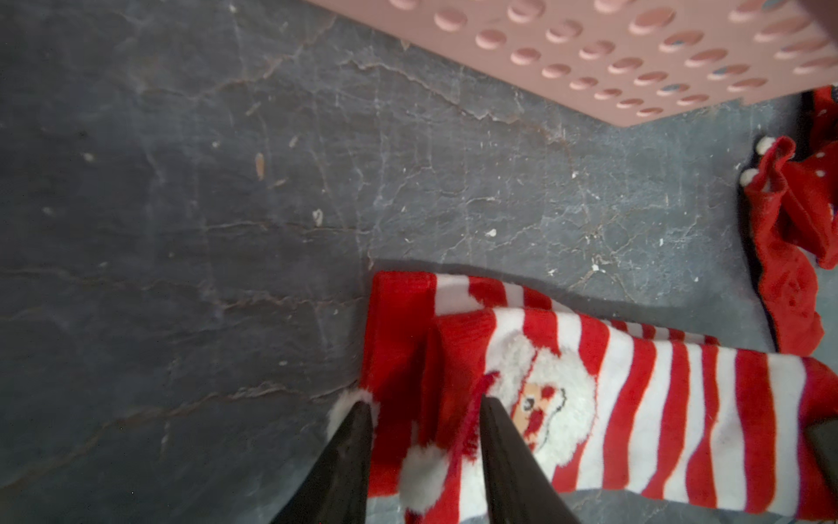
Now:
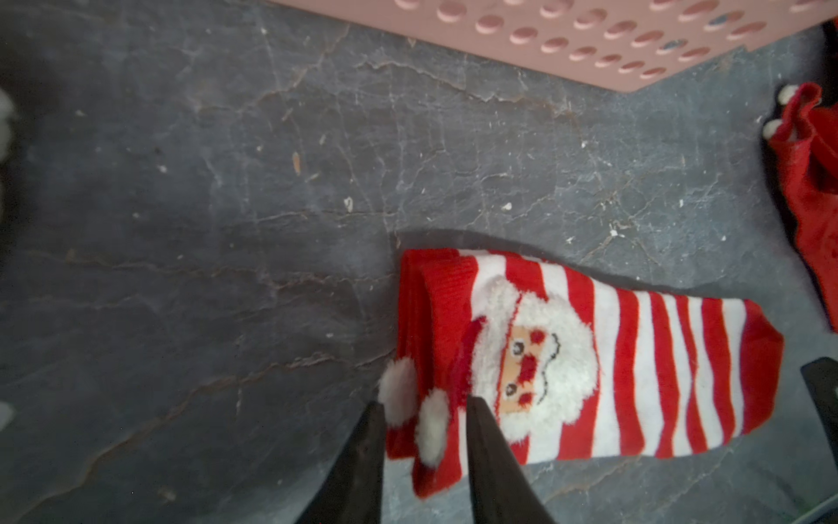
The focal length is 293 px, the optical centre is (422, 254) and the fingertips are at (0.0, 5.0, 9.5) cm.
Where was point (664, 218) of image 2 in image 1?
[644, 256]
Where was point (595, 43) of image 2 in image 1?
[598, 74]
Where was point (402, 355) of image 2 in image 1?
[360, 387]
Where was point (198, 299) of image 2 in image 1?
[122, 315]
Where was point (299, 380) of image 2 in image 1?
[241, 413]
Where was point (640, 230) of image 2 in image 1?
[620, 267]
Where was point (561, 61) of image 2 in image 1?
[561, 88]
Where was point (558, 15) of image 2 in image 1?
[564, 41]
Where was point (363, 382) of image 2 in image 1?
[318, 416]
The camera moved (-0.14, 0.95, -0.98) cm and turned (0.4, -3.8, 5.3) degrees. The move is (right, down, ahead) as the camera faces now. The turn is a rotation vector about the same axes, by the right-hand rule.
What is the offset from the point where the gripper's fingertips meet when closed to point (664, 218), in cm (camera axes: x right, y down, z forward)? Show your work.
Same point in image 1: (644, 256)
Lens distortion: small, but non-square pixels can throw off triangulation
Depth by eye ~ 17.6 cm
Right of the camera ~ 14.5 cm
Down from the camera ~ -2.0 cm
From the fingertips = (right, down, depth) - fingertips = (14.5, -2.0, 17.6) - (0.0, 5.0, 9.5) = (14.5, -7.0, 8.1) cm
Between the fingers? no
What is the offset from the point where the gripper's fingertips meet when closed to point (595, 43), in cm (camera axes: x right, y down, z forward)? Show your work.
Same point in image 1: (598, 74)
Lens distortion: small, but non-square pixels can throw off triangulation
Depth by eye ~ 11.3 cm
Right of the camera ~ 6.6 cm
Down from the camera ~ -7.6 cm
From the fingertips = (right, down, depth) - fingertips = (6.6, -7.6, 11.3) - (0.0, 5.0, 9.5) = (6.6, -12.6, 1.8) cm
Between the fingers? no
